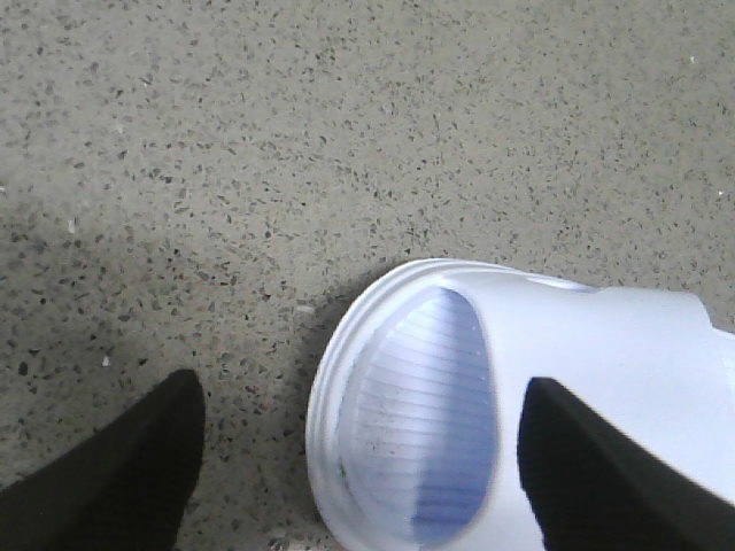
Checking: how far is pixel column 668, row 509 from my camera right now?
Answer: Its depth is about 7.2 centimetres.
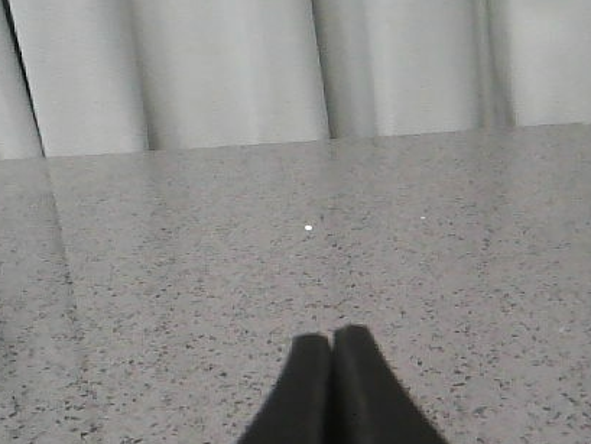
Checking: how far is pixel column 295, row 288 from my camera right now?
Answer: Its depth is about 37.4 centimetres.
